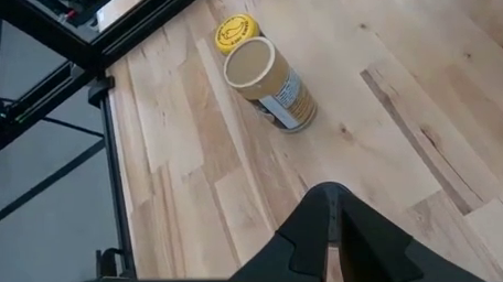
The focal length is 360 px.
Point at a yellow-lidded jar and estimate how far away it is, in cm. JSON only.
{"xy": [237, 30], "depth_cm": 37.3}
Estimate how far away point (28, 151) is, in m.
2.27
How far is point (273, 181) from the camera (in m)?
0.42
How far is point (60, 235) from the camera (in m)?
1.81
